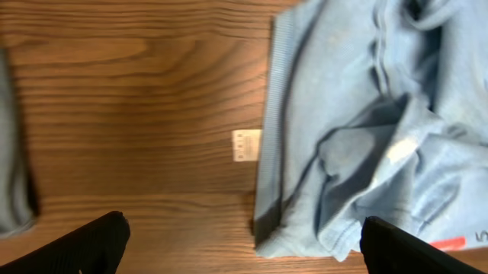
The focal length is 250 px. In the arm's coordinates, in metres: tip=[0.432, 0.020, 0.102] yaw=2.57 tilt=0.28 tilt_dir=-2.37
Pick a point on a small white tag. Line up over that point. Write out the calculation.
Small white tag: pixel (245, 144)
Spot straight below the gripper: (234, 153)
Error right in the picture ≈ 0.009 m
Error up in the picture ≈ 0.008 m
Picture right, in the arm's axes = (cos(yaw), sin(yaw)) = (cos(2.57), sin(2.57)) = (-0.841, 0.541)
Picture up, in the arm's axes = (-sin(yaw), cos(yaw)) = (-0.541, -0.841)
Move = error right × picture right + error up × picture up = 0.009 × (-0.841, 0.541) + 0.008 × (-0.541, -0.841) = (-0.012, -0.002) m
Target = tip + move = (0.432, 0.020) + (-0.012, -0.002) = (0.420, 0.018) m
Distance to move = √((-0.012)² + (-0.002)²) = 0.012 m
Lined up before the move (within 0.02 m)? 0.012 < 0.02, so yes
